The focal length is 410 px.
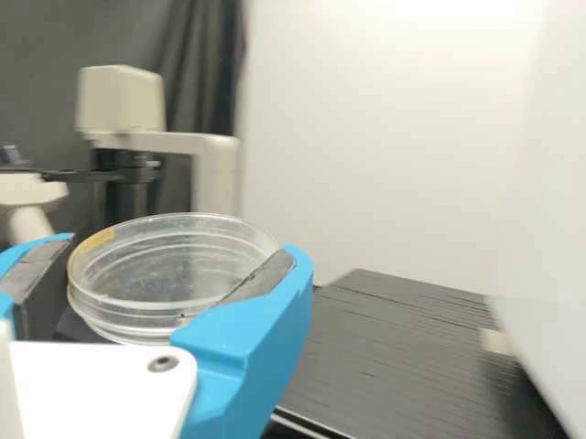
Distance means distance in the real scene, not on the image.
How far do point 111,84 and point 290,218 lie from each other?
0.830 m

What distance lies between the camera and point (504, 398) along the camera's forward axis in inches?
16.08

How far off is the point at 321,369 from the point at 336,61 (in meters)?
0.885

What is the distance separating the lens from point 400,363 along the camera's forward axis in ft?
1.513

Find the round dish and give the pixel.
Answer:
(174, 274)

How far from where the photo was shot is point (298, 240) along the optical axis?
1210 mm

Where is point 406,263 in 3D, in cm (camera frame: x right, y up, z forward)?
(29.5, -11.6, 106.7)

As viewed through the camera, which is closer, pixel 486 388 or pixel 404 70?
pixel 486 388

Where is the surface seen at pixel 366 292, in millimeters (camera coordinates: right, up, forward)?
(127, -126, 710)

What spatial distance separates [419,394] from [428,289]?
386 mm

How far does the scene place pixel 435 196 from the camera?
3.346 feet

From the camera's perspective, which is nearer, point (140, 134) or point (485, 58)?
point (140, 134)

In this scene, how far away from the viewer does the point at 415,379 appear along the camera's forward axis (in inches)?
16.89

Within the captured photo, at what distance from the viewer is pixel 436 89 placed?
99.3 cm

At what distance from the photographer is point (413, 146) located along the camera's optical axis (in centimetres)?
103.3

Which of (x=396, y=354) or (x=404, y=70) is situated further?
(x=404, y=70)

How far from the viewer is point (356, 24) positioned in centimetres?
106.7

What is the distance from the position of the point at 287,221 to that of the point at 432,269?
1.404 feet
